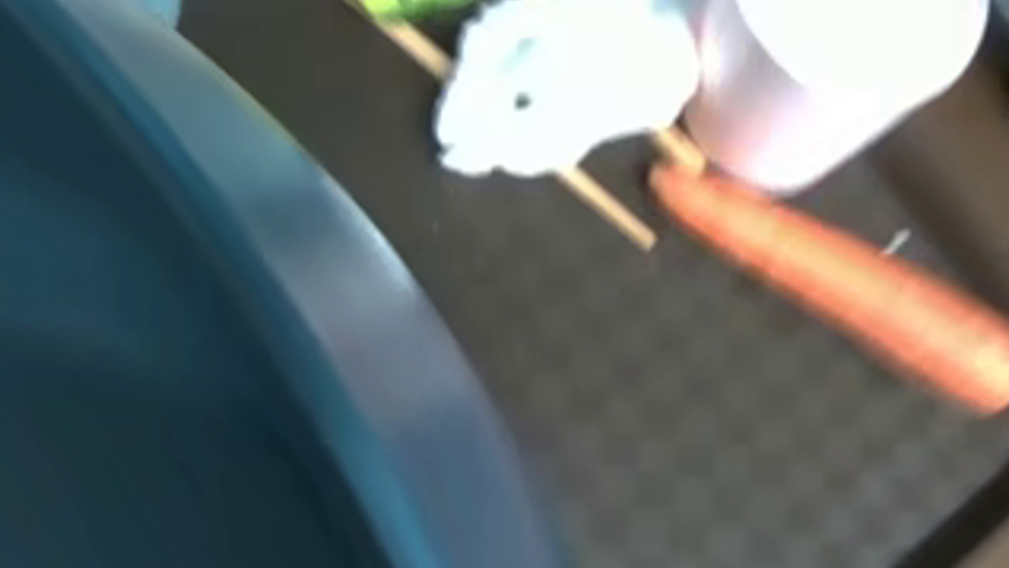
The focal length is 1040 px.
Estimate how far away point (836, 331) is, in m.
0.349
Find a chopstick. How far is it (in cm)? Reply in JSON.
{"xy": [594, 198], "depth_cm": 33.9}
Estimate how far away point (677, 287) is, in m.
0.340
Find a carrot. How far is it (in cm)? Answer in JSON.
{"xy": [940, 337], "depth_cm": 32.8}
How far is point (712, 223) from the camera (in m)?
0.333
